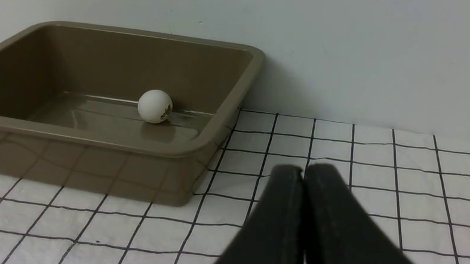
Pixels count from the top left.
[request] For my lab report, what is the width of the ball at (x=153, y=106)? Measure in millimetres.
[reply] 41
[request] How far is the ball at (x=153, y=106) from me, looking through this camera? Measure in millimetres.
[reply] 656
